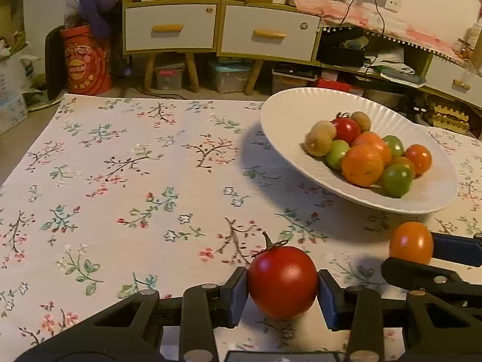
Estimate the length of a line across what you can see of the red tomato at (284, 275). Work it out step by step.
True span ≈ 3.8 cm
Edges: (268, 316), (296, 248)
Span in the image = √((296 - 268)² + (316 - 248)²) = 74 px
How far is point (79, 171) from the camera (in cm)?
21.7
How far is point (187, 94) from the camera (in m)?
1.04
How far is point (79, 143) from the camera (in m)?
0.24
